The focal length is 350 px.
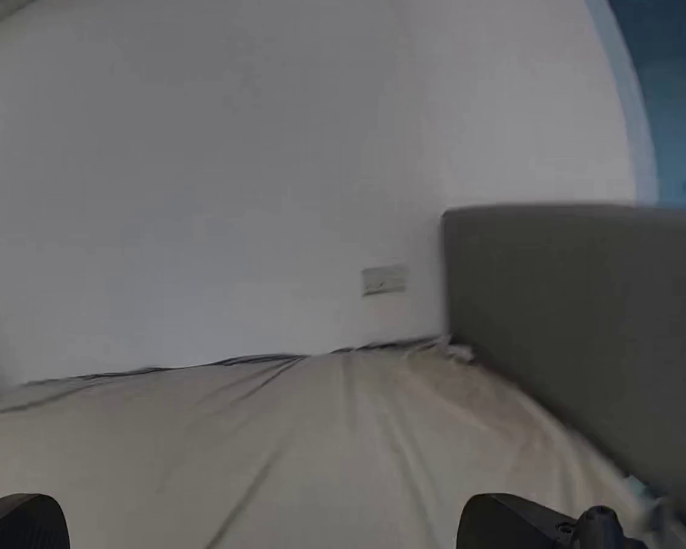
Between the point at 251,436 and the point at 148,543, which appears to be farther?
the point at 251,436

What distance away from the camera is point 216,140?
44.66 inches

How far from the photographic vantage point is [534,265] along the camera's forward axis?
0.81 meters

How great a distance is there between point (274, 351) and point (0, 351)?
1329 millimetres

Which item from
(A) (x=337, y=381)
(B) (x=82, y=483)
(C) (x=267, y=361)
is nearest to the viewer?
(B) (x=82, y=483)

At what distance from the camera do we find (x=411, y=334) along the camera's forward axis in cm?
138.5

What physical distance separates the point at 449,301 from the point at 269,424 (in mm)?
858

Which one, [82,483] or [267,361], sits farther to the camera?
[267,361]

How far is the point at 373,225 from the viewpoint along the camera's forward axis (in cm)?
129.1

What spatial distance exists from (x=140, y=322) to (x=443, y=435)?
1126 millimetres

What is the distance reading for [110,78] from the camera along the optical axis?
1.00 metres

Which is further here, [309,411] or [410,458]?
[309,411]

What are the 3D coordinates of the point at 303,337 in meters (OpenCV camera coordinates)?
(-0.148, 0.239, 1.303)

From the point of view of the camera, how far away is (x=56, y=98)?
3.138ft

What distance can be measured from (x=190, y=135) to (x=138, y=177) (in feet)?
0.80

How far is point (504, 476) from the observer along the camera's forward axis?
0.54 meters

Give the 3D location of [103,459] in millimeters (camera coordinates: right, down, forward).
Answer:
(-563, 435, 605)

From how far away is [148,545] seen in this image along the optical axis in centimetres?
38.4

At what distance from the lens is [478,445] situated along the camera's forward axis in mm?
640

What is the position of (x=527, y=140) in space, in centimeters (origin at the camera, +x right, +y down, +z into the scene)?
(55.3, -40.2, 91.3)

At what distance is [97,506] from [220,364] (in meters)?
0.75

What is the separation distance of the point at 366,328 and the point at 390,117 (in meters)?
0.81

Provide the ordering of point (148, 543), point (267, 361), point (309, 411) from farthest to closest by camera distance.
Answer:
1. point (267, 361)
2. point (309, 411)
3. point (148, 543)
